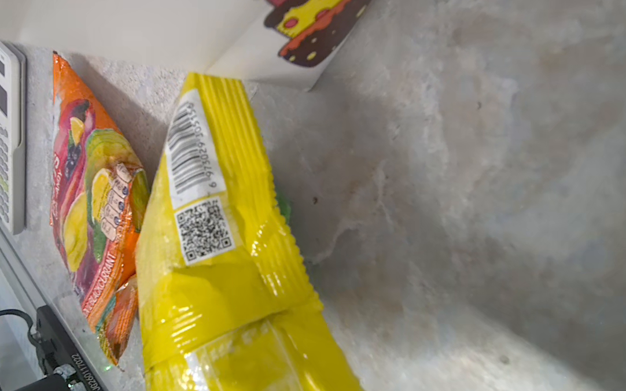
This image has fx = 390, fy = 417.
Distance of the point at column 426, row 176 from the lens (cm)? 13.1 cm.
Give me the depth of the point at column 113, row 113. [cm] 23.6 cm.
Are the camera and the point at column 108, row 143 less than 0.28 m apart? Yes.
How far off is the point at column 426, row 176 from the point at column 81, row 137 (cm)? 19.1 cm.
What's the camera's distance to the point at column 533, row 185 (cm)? 11.6 cm.
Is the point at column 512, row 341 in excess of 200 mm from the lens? No.
